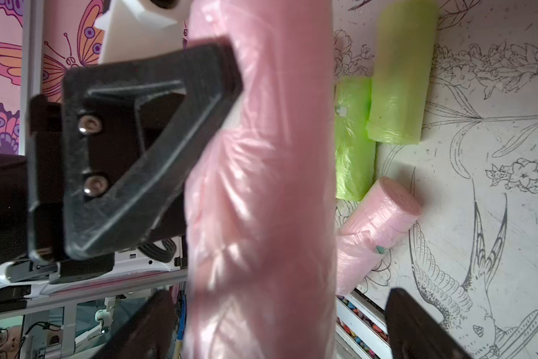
### Ranked by vertical place in the image, with rank 1 nearest the top edge, which of the pink roll at column 386, row 214 or the lime green roll at column 408, row 19 has the higher-numbered rank?
the pink roll

### From the wrist camera's view, on which side of the gripper, left or right, could another object sit without sharing the pink roll at column 386, row 214's side?
left

### Taking image rows numbered from the bottom, is the row of the lime green roll at column 408, row 19 minus the row of the pink roll at column 386, row 214 negative or positive?
positive

